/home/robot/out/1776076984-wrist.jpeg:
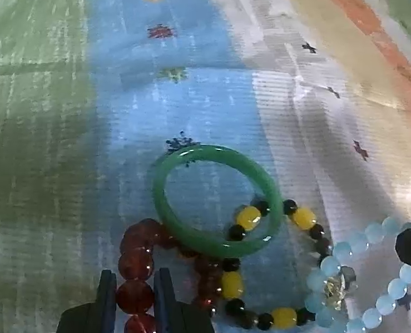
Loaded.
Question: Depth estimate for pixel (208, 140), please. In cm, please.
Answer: 21.4 cm

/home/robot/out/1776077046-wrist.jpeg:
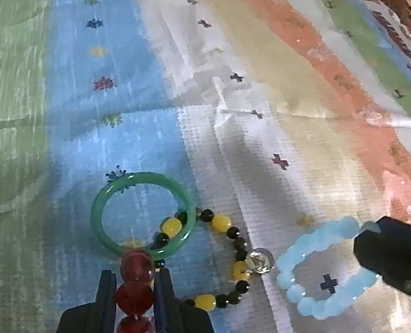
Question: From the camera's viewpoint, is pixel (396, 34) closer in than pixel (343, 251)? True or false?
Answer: false

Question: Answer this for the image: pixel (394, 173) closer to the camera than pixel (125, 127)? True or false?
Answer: false

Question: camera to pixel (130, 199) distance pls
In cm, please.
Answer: 24.9 cm

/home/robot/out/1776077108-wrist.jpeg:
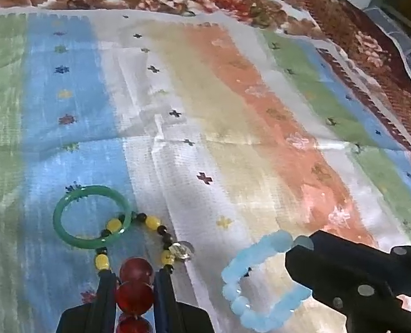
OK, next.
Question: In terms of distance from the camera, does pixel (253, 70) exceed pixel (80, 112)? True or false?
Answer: true

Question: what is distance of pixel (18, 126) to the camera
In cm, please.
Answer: 35.8 cm

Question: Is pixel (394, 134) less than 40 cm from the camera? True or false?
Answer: false

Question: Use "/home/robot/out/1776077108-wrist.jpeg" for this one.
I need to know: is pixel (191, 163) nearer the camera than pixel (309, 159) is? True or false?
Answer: true

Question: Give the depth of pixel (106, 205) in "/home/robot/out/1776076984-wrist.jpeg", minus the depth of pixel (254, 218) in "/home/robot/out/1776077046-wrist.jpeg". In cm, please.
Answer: -9.1 cm

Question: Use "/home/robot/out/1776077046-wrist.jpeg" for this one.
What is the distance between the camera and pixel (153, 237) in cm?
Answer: 23.5 cm

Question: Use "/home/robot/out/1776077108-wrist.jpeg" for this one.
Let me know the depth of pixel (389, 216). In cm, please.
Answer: 46.8 cm

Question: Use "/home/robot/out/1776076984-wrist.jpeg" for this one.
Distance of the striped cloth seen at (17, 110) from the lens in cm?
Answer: 18.4 cm

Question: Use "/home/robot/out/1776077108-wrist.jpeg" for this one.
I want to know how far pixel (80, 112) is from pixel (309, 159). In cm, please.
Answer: 32.5 cm

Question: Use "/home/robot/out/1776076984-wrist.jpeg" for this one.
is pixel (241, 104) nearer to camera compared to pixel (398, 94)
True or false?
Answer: true

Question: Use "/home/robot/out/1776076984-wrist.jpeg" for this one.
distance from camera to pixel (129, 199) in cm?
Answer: 17.9 cm

